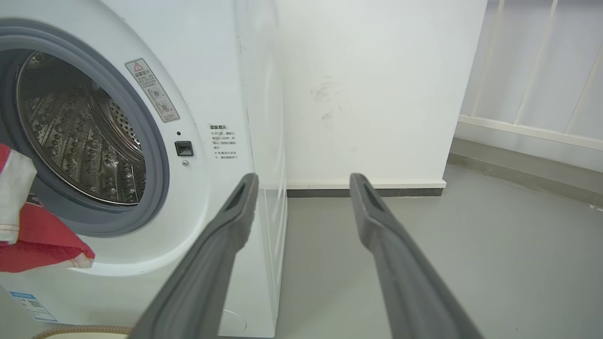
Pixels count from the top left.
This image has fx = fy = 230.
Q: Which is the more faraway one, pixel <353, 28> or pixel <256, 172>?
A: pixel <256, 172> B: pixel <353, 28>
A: B
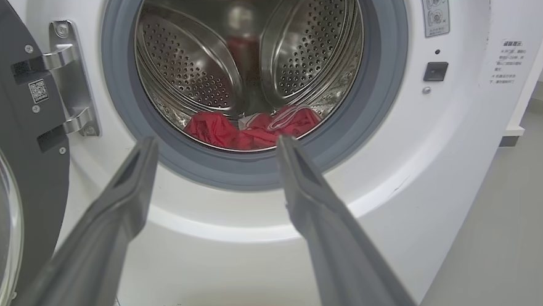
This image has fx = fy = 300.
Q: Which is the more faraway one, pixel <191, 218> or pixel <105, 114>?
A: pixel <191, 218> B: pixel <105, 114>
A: A
